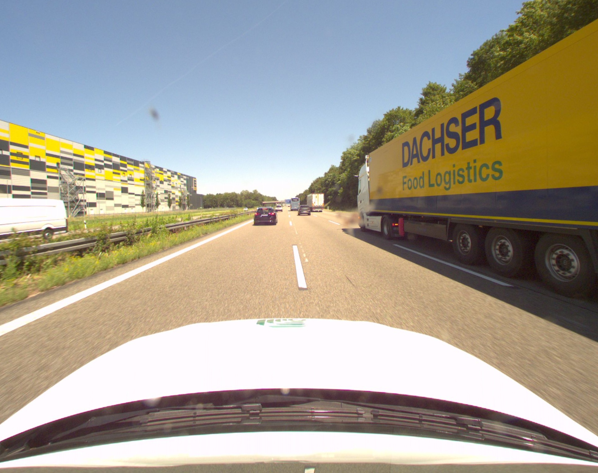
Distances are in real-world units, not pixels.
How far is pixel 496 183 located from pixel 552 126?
1501 mm

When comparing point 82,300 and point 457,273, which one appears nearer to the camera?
point 82,300

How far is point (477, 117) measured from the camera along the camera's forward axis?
6.75 m

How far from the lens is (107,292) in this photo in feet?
17.3

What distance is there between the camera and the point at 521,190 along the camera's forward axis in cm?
583

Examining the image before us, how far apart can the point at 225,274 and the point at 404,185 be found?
7.31 meters

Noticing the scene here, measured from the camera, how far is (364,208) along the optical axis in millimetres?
17085

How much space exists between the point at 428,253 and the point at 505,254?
9.93 feet

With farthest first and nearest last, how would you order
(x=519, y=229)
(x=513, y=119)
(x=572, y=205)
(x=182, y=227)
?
(x=182, y=227), (x=519, y=229), (x=513, y=119), (x=572, y=205)

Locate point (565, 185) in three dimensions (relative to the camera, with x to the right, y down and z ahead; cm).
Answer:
(407, -80, 495)

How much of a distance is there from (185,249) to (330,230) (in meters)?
9.47

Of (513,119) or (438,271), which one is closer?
(513,119)

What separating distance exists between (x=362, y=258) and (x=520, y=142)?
441 centimetres

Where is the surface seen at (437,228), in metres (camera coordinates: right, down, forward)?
(3.94, -0.27, 9.14)

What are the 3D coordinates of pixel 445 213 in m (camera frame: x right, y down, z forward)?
(3.88, -0.64, 8.44)

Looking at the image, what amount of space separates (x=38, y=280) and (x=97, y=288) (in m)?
1.62

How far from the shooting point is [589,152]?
4531 mm

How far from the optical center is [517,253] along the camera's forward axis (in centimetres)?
632

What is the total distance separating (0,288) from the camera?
5.45 m

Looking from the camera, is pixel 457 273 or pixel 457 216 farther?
pixel 457 216

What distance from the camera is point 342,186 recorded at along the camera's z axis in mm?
79964

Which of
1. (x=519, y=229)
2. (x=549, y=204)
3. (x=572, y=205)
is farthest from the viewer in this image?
(x=519, y=229)

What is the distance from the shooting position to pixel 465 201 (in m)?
7.53
